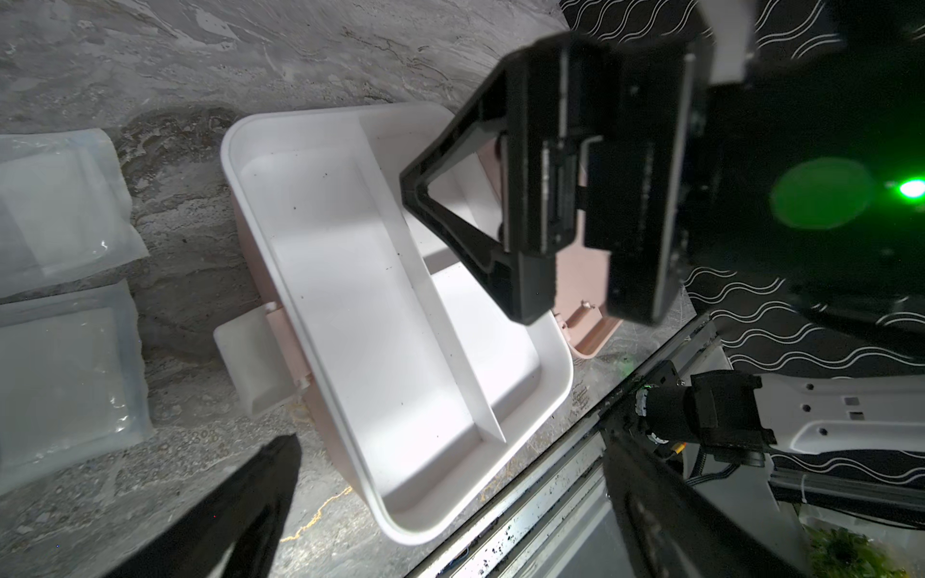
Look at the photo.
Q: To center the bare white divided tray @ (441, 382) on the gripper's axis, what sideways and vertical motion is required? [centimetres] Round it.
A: 1 to the left; 7 down
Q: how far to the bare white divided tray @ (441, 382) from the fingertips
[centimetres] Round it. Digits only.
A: 12
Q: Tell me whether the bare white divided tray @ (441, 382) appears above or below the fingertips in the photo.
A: above
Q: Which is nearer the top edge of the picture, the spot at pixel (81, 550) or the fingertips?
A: the fingertips
